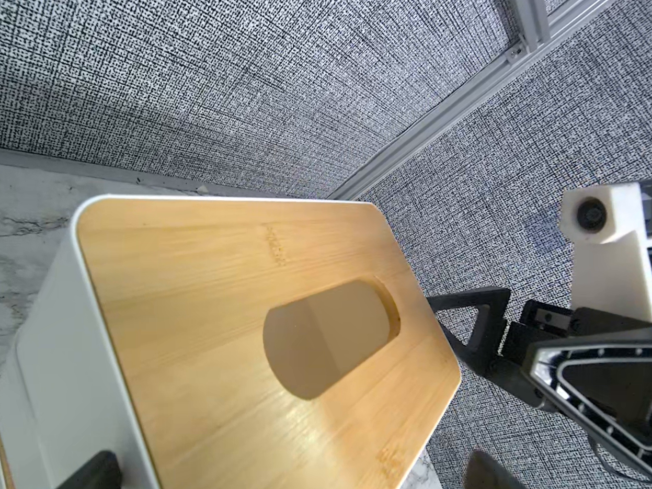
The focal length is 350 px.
Is it pixel (x=265, y=179) or the tan bamboo lid at (x=263, y=340) that's closer to the camera?
=> the tan bamboo lid at (x=263, y=340)
Which of these two is further from the camera: pixel (x=232, y=371), pixel (x=173, y=440)?
=> pixel (x=232, y=371)
Measured from the camera, is pixel (x=207, y=232) farther than pixel (x=152, y=437)?
=> yes
Seen from the camera, which is farther off, pixel (x=76, y=124) or pixel (x=87, y=354)?
=> pixel (x=76, y=124)
What's the straight distance from pixel (x=173, y=440) over to the tan bamboo lid at (x=263, y=340)?
=> 4.3 centimeters
